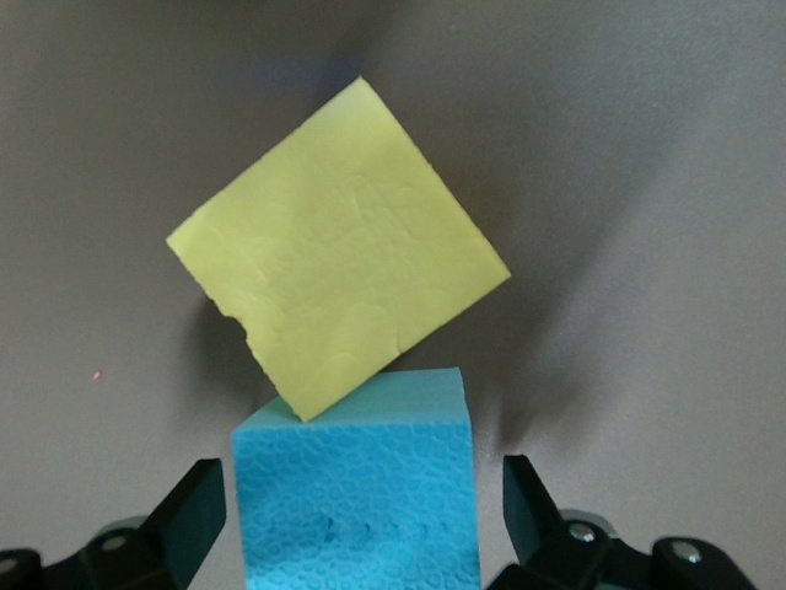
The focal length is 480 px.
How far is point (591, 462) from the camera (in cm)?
16.6
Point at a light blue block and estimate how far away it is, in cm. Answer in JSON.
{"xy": [356, 498], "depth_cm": 11.4}
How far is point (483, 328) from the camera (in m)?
0.167
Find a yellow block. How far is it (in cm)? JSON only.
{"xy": [337, 248], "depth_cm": 11.2}
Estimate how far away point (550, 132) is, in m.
0.162
